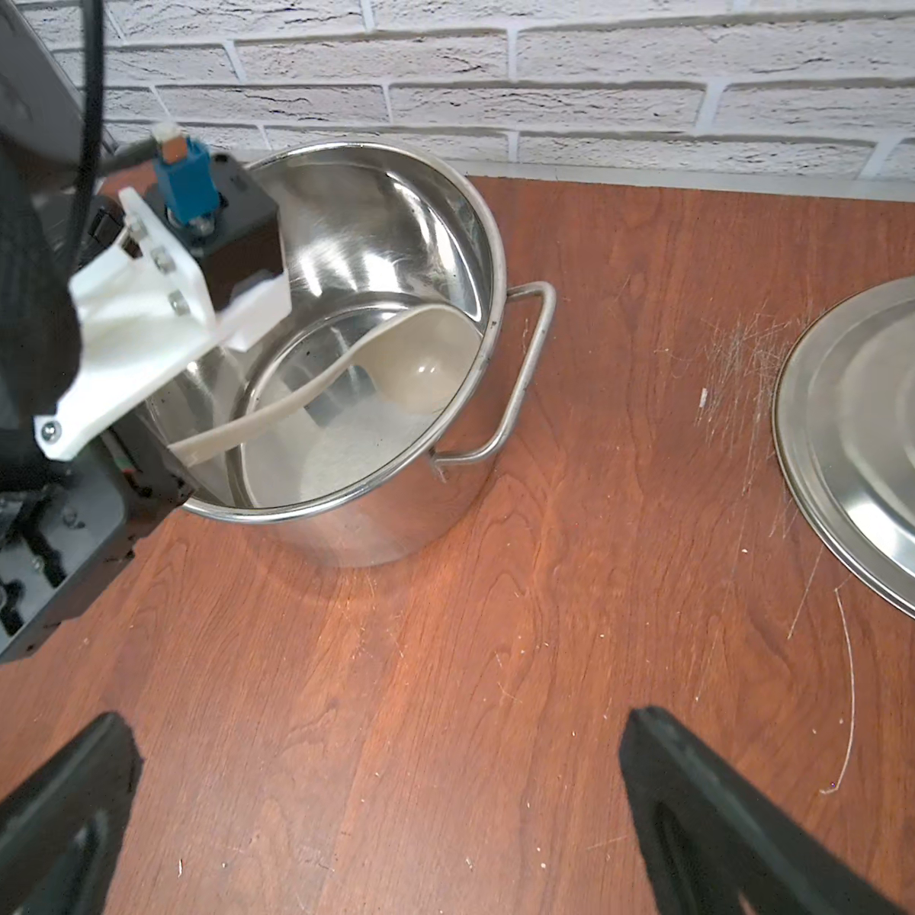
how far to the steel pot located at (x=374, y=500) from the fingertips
181 mm.
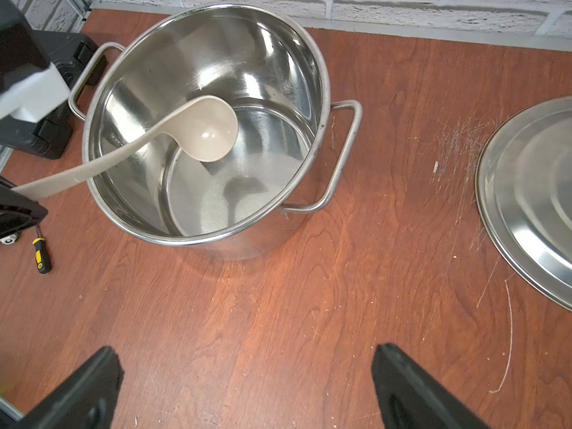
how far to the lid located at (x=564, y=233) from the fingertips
407 mm.
